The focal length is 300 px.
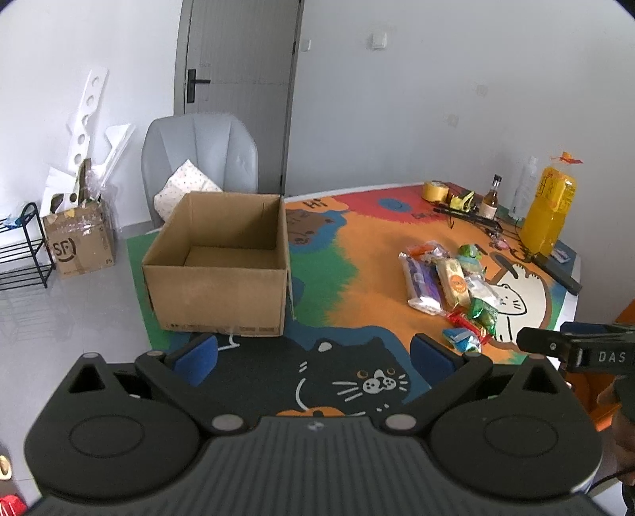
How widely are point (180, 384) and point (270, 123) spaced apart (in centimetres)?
221.4

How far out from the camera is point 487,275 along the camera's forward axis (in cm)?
51.9

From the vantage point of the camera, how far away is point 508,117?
85.4cm

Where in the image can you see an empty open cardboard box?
(216, 264)

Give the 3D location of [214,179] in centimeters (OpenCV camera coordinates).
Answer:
(-40.4, -34.7, 111.1)

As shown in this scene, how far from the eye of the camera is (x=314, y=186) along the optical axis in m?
2.007

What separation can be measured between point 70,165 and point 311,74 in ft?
5.378

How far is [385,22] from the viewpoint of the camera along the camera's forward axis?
1.119 meters

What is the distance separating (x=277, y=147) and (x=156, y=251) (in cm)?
203.9

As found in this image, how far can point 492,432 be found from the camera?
0.160ft

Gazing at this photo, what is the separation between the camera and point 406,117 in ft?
4.111

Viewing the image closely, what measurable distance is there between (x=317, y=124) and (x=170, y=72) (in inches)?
40.68

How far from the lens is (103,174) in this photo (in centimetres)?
133.5

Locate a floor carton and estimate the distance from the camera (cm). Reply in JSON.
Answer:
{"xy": [79, 242], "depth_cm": 129.3}

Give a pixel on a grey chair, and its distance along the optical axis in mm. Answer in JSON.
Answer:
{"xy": [199, 159], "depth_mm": 1059}

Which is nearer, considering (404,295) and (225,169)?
(404,295)

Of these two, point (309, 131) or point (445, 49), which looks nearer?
point (445, 49)

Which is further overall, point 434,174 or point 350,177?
point 350,177

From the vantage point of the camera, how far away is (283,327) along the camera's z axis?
33.4 centimetres

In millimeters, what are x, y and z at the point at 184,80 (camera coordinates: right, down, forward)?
(-817, -1161, 1456)

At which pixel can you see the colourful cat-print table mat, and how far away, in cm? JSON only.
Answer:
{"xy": [349, 318], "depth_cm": 38.7}
